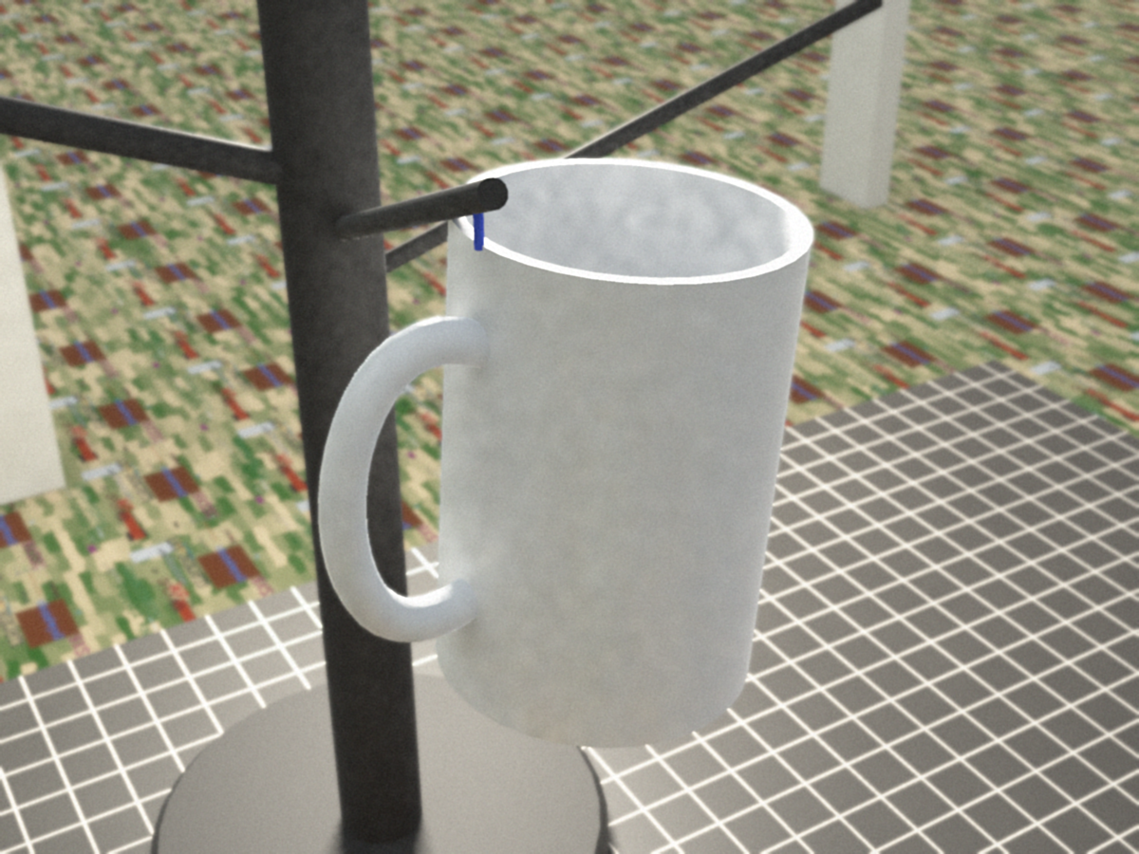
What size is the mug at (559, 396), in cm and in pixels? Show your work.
True size ≈ 13.5 cm
Endpoints: (511, 727), (595, 160)
Apparent size = √((595 - 511)² + (727 - 160)²) = 573 px
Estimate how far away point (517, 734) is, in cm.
55.4
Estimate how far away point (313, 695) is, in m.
0.573
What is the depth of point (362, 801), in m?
0.498
